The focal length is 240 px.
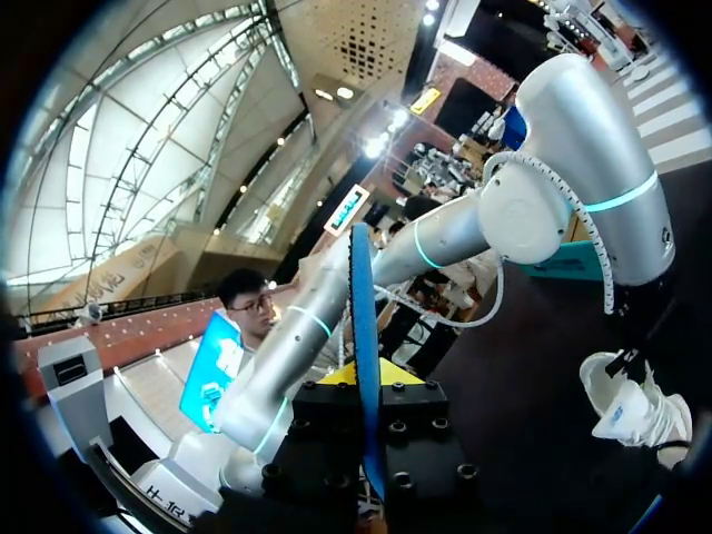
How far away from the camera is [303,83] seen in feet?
13.793

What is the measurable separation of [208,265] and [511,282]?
6146 mm

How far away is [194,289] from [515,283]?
20.423 feet

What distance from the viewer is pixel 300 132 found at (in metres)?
5.423

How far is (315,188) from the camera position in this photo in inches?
251.73

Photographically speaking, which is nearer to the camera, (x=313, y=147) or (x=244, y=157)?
(x=244, y=157)

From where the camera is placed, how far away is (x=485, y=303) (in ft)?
2.818

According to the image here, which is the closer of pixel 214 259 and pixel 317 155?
pixel 214 259

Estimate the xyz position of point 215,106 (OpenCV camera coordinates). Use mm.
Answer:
(-2880, -3085, 2741)

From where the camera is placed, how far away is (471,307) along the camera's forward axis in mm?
2423

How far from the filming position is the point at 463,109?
4739mm

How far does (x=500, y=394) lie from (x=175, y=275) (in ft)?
18.847

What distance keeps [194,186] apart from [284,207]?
9.894 feet

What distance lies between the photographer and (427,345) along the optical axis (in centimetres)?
145.1

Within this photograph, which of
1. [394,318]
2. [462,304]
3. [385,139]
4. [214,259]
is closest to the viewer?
[394,318]

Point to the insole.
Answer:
(362, 313)

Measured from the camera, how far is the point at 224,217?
483.1cm

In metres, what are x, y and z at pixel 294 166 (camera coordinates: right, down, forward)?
(-2.219, -3.078, 5.966)
